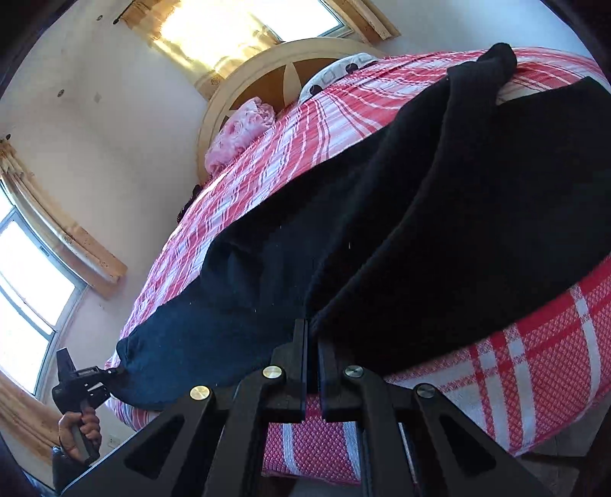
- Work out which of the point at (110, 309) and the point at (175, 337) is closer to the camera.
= point at (175, 337)
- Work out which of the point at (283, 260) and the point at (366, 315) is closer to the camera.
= point at (366, 315)
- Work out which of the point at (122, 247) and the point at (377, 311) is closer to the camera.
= point at (377, 311)
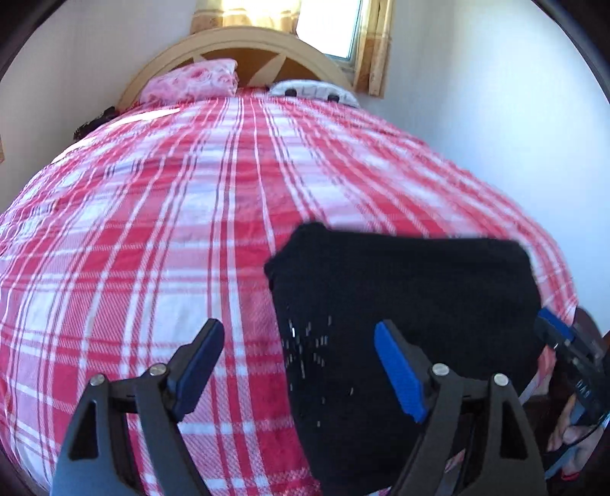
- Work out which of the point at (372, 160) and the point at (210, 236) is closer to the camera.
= point at (210, 236)
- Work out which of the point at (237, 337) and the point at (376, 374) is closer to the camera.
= point at (376, 374)
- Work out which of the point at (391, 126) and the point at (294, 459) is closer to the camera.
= point at (294, 459)
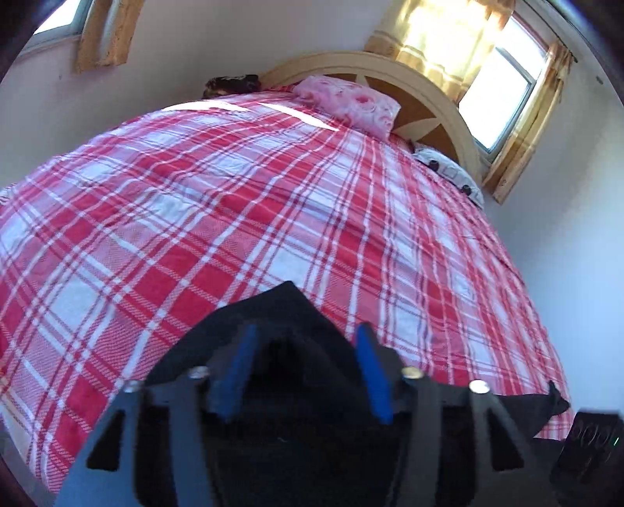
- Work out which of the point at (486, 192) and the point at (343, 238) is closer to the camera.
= point at (343, 238)
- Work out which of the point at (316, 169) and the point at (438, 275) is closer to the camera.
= point at (438, 275)
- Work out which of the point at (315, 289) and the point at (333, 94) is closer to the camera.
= point at (315, 289)
